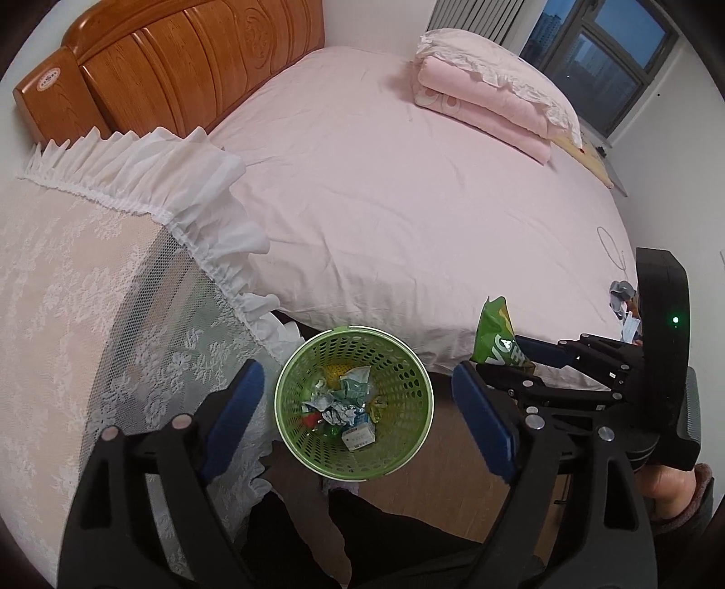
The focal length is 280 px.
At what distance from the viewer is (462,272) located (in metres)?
0.598

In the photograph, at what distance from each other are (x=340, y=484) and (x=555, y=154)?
1780 mm

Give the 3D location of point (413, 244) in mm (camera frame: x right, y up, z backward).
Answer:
(125, 112, -606)

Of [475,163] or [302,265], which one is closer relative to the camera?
[302,265]

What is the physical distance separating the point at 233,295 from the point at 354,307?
297 millimetres

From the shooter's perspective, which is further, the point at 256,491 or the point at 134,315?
the point at 256,491

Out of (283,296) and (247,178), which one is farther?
(247,178)

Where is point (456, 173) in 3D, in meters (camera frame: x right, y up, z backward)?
(0.299, 0.367, -0.750)

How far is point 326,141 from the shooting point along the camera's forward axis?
0.709 metres

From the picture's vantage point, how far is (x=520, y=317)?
578mm

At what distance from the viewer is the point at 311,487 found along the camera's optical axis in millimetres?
805

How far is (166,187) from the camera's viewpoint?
19.2 centimetres

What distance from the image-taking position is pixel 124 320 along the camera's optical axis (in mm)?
157

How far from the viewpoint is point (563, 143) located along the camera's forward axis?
1119 millimetres

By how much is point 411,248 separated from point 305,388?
0.414 meters

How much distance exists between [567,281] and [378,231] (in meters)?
0.602

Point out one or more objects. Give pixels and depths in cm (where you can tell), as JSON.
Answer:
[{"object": "lace-covered bedside stand", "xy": [91, 317]}, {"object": "green perforated trash basket", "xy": [410, 446], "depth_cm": 42.3}, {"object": "pink sheet", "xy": [408, 204], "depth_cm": 65.7}, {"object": "pouch", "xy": [499, 345], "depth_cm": 17.2}]

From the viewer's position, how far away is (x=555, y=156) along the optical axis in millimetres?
1045
